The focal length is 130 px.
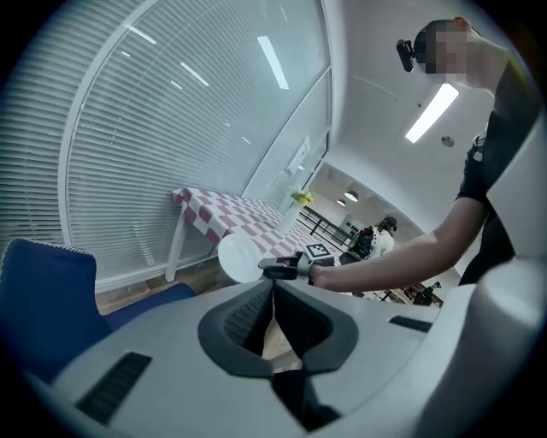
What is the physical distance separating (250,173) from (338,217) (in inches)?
160.09

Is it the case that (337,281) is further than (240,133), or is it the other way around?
(240,133)

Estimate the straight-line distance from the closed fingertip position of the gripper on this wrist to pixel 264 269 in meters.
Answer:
0.240

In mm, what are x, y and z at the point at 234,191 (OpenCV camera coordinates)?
(-342, -216, 1044)

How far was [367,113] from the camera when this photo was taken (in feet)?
6.336

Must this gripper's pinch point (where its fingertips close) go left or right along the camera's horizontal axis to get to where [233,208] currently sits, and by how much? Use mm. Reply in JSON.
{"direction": "left", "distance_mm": 260}

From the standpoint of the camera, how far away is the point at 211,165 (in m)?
0.711

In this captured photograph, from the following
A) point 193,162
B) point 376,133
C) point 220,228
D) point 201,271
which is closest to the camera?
point 220,228

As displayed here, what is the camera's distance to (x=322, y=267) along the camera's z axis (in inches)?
11.20

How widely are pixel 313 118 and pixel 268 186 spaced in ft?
3.370

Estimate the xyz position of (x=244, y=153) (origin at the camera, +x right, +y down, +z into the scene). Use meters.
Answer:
(-0.224, -0.467, 0.879)

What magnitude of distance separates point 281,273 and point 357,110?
3.508 m

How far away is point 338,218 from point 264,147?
408.4cm

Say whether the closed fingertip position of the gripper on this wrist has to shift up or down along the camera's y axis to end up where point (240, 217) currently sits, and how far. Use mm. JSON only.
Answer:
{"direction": "up", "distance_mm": 48}

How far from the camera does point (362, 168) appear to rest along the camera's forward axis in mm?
2592

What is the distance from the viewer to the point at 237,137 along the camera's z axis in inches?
28.74

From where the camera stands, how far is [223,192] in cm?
94.0

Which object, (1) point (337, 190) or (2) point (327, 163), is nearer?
(2) point (327, 163)

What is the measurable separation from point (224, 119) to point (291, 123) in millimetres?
758

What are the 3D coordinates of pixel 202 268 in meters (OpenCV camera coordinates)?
(-0.752, 0.530, 1.168)

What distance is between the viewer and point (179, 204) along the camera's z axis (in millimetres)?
606

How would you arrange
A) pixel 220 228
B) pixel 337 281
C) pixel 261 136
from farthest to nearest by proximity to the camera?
pixel 261 136, pixel 220 228, pixel 337 281

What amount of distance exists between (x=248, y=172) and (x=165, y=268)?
1.039 m

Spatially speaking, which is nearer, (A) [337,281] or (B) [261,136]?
(A) [337,281]

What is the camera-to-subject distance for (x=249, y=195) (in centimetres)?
126.2

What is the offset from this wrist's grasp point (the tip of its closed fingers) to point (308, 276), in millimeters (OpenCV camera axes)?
(68, 85, 166)

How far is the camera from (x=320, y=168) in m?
2.965
